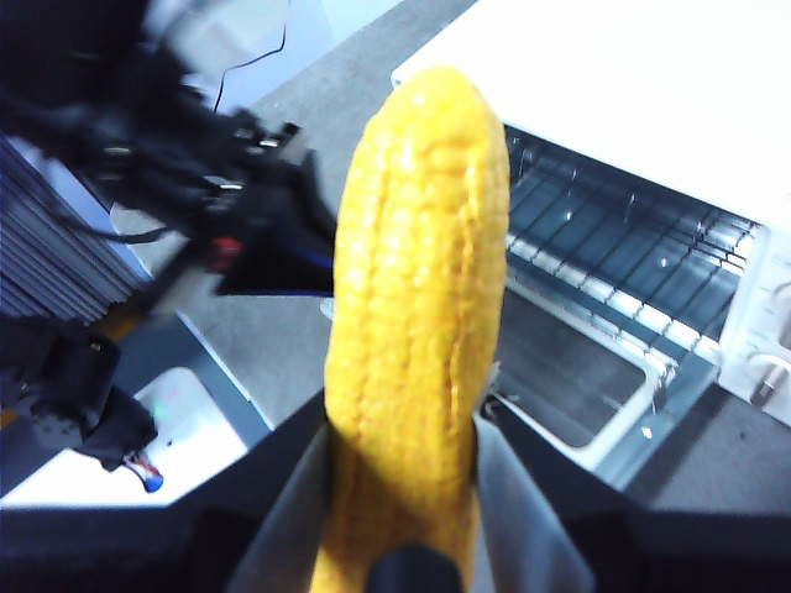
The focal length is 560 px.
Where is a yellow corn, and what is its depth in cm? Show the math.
Location: (420, 273)
Edges: (332, 325), (497, 339)
Size in the image = sqrt((497 - 332)^2 + (339 - 325)^2) = 166 px
Physical size: about 3.3 cm
Distance from the camera = focal length * physical size / size in the image = 560 * 3.3 / 166 = 11.1 cm
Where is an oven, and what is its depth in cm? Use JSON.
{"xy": [643, 100], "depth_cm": 36.1}
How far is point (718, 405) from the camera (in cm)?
43.6
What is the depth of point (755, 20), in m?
0.382
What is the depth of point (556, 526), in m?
0.077
